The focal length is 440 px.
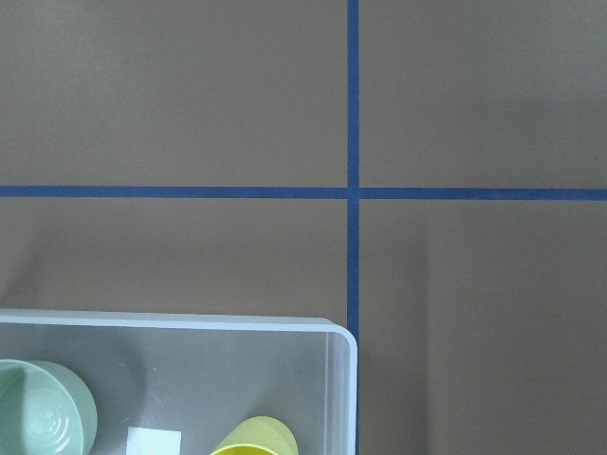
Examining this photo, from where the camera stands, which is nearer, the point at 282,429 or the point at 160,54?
the point at 282,429

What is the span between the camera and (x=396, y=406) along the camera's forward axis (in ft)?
1.190

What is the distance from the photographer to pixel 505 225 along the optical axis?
369 millimetres

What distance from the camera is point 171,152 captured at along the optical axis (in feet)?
1.260

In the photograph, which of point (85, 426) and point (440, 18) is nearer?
point (85, 426)

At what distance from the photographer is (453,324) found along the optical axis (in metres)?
0.366

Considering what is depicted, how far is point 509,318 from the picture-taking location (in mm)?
364

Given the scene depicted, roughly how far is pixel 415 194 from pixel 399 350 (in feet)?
0.429

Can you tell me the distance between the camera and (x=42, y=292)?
1.248 feet

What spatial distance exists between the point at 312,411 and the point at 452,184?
22.3cm

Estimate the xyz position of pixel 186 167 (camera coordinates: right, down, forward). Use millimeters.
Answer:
(-102, -55, 383)

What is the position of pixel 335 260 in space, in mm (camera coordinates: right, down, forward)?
(26, 25, 373)

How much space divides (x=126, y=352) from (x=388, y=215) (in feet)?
0.820

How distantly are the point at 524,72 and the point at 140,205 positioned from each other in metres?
0.349

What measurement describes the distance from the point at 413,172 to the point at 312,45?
0.466 feet

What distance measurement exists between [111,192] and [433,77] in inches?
11.66

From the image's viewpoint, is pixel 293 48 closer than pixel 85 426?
No

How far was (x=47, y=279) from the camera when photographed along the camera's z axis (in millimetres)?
381

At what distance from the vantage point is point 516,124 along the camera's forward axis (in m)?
0.374

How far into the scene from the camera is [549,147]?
372 mm

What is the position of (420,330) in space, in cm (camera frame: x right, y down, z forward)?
(9.7, 8.3, 36.6)
